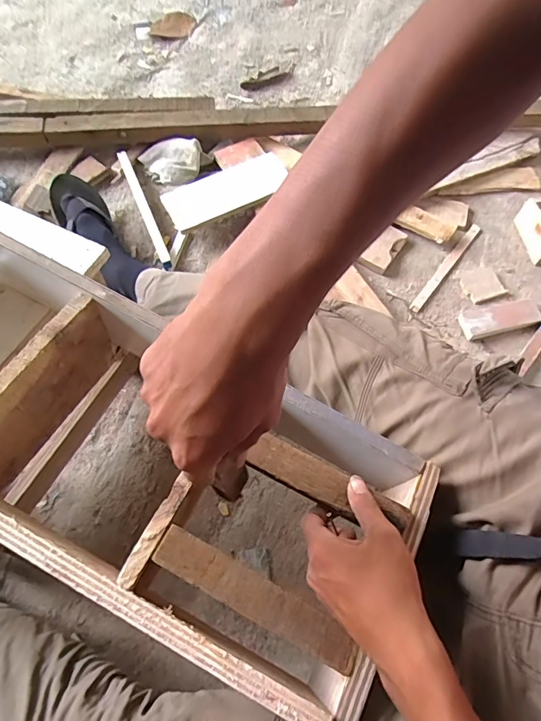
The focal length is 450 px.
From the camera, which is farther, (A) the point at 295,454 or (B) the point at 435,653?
(A) the point at 295,454

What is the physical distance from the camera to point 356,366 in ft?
1.61

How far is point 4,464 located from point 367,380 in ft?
1.29

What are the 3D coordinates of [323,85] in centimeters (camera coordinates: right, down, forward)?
(13.2, -69.0, 112.8)

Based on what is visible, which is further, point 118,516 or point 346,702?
point 118,516

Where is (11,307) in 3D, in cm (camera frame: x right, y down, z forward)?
(-31.8, -6.5, 55.2)

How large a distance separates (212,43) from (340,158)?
126.0cm

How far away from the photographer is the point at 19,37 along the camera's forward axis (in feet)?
3.90

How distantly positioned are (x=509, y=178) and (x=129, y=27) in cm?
105.9

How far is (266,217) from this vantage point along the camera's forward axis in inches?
8.83

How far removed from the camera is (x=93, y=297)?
453 millimetres

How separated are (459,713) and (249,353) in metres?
0.26

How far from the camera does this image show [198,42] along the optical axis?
1.20 metres

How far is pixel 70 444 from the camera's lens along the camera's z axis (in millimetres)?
677

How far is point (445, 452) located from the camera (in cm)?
43.3

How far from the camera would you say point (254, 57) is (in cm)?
117.4

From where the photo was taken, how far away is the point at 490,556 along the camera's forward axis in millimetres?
376

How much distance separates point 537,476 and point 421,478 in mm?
99

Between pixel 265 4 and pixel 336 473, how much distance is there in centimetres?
143.1

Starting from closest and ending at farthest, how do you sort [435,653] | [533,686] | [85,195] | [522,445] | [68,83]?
[435,653]
[533,686]
[522,445]
[85,195]
[68,83]

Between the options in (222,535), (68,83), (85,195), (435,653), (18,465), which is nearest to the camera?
(435,653)

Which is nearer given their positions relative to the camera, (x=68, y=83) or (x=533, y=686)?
(x=533, y=686)

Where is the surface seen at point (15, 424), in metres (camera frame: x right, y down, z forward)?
(-0.256, 0.064, 0.451)
